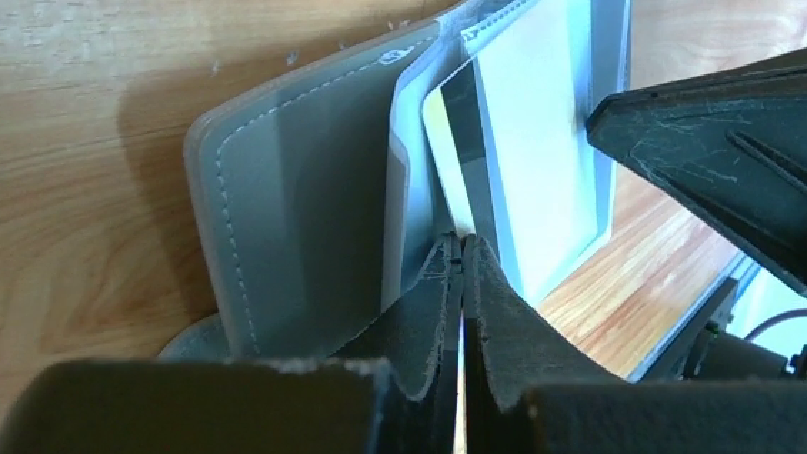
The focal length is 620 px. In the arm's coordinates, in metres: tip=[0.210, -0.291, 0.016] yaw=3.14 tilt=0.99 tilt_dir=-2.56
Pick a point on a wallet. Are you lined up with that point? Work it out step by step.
Wallet: pixel (323, 214)
Spot straight below the gripper: (424, 231)
Error right in the image ~ -0.035 m
Error up in the image ~ 0.021 m
Image right, in the arm's axes = (cos(yaw), sin(yaw)) = (cos(3.14), sin(3.14)) = (-1.000, 0.002)
Image up, in the arm's axes = (-sin(yaw), cos(yaw)) = (-0.002, -1.000)
Move = error right * image right + error up * image up = -0.035 * (-1.000, 0.002) + 0.021 * (-0.002, -1.000) = (0.035, -0.021) m
New position = tip + move = (0.210, -0.291) + (0.035, -0.021) = (0.245, -0.312) m
Distance to move = sqrt(0.035**2 + (-0.021)**2) = 0.041 m
Lined up (within 0.02 m)? 0.041 >= 0.02, so no
